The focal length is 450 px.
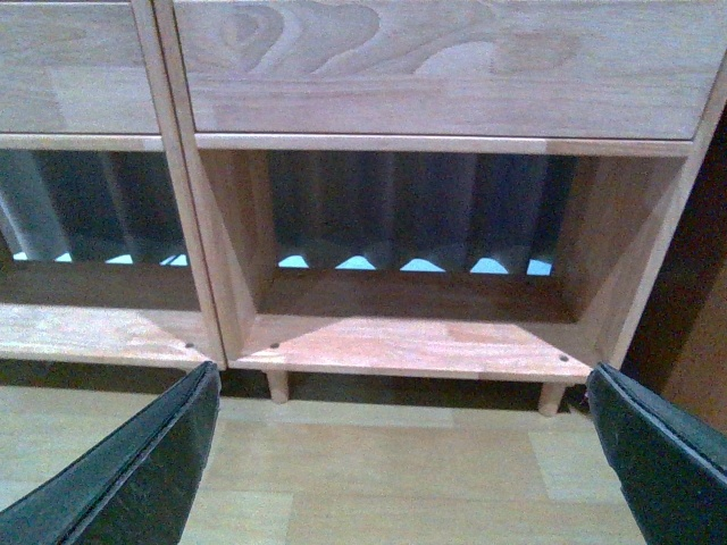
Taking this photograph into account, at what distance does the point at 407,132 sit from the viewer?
47.6 centimetres

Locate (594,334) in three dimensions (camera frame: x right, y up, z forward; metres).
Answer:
(0.356, -0.088, 0.692)

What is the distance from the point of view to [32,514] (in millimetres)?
60

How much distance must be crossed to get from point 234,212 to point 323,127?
0.223m

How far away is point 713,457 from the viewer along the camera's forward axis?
70 millimetres

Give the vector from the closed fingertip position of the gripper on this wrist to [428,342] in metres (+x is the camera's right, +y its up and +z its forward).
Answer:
(0.101, -0.086, 0.654)

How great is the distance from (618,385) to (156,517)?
0.295ft

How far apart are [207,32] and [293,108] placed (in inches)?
4.27

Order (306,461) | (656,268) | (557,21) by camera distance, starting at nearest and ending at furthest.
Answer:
(557,21) → (656,268) → (306,461)

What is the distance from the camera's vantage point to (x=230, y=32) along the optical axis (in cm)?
44.2

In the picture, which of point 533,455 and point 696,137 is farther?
point 533,455

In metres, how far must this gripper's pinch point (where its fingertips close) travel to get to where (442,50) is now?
0.419

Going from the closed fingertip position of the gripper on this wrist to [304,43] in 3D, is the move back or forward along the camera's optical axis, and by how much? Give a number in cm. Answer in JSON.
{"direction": "forward", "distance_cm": 34.0}

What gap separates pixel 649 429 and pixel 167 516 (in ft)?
0.289

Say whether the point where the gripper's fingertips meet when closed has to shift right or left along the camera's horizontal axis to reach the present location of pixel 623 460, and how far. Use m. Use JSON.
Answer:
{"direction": "right", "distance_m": 0.043}

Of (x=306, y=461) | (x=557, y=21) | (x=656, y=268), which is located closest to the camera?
(x=557, y=21)

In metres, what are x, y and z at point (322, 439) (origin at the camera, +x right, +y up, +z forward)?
(-0.067, -0.265, 0.734)

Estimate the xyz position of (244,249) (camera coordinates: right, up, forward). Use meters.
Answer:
(-0.184, 0.044, 0.703)

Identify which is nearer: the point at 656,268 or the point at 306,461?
the point at 656,268

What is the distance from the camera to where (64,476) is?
67mm

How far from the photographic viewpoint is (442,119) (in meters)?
0.467

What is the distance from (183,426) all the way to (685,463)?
8.7 centimetres

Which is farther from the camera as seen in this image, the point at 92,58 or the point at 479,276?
the point at 479,276

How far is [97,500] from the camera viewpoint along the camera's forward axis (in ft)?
0.206

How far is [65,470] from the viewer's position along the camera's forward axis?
69 millimetres

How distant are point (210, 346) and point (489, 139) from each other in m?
0.494

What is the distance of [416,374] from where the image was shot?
2.337 feet
